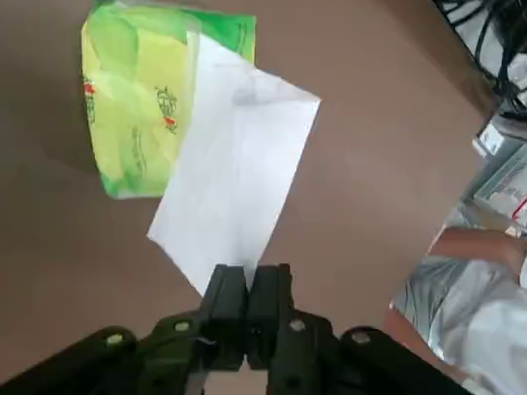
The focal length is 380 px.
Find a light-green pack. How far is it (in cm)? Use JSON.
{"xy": [133, 114], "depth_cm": 23.7}
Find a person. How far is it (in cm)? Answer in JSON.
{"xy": [506, 318], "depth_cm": 86.9}
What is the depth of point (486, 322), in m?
0.893
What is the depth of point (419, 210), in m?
0.500
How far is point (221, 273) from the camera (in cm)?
13.5
